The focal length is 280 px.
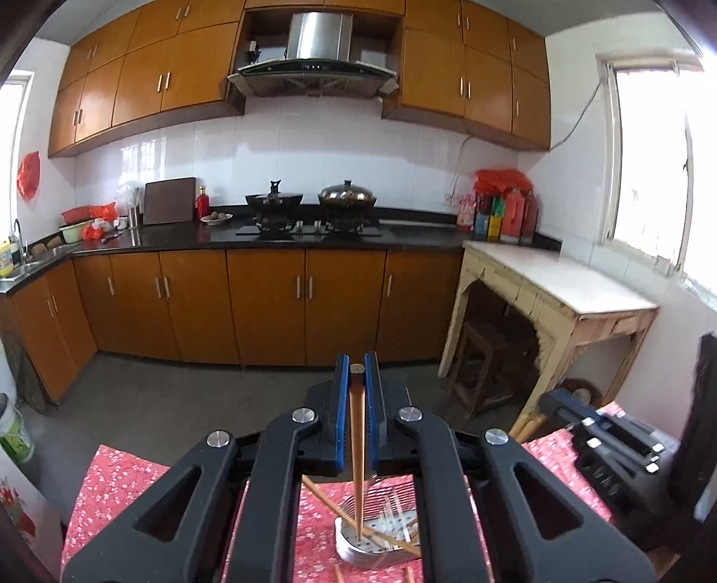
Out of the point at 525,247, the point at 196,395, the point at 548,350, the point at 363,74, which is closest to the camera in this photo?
the point at 548,350

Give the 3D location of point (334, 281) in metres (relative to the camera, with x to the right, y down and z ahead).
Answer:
(-0.107, -0.045, 1.264)

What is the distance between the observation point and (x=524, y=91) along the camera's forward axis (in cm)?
115.5

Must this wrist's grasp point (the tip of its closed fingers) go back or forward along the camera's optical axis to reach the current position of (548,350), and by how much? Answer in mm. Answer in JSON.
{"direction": "forward", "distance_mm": 555}

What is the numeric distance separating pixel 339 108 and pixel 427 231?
932mm

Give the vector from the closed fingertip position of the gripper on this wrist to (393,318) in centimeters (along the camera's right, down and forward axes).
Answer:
(18.2, 10.0, 126.7)

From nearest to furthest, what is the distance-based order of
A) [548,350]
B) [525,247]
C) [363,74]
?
[548,350] → [363,74] → [525,247]

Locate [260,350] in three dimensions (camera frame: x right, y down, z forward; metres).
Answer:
(-0.507, 0.306, 1.361)

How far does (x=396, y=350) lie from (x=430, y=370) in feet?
0.849

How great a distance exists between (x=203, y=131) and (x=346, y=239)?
120.4 cm

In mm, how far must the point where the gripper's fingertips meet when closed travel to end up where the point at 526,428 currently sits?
214

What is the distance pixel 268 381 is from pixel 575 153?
222.5 cm

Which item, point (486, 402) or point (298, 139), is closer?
point (486, 402)

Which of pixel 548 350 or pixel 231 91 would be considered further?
pixel 231 91

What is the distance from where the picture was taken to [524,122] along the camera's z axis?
1244 mm

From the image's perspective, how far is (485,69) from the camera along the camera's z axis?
108.5 centimetres

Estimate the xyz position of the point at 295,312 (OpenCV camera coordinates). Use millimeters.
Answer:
(-297, 99, 1297)

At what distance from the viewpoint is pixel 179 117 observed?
3.683 feet

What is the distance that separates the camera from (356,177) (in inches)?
63.32

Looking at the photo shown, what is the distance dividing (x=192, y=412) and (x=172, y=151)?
156.4cm

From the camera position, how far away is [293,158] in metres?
1.503

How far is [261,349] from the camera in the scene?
4.465 feet

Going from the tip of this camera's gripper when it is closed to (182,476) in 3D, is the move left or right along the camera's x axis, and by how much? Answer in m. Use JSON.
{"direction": "left", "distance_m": 0.038}

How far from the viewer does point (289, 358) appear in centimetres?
141.1

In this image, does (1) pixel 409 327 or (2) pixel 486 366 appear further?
(1) pixel 409 327

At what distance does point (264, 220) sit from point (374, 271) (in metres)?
0.627

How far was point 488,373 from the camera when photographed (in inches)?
41.88
